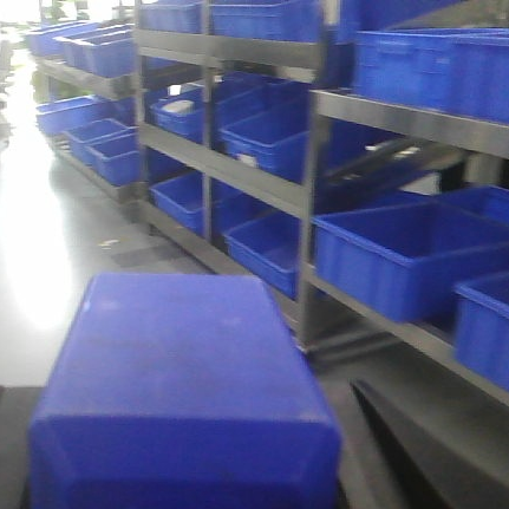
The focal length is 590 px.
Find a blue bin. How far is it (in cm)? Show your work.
Pixel: (183, 428)
Endpoints: (31, 420), (334, 420)
Size in pixels = 334 - 31 = 303 px
True size ~ 4.2 cm
Distance from the camera = focal length * true size / size in pixels = 590 * 4.2 / 303 = 8.2 cm
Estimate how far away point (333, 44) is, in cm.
154.9
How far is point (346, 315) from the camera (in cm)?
207.4
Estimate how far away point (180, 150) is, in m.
2.386
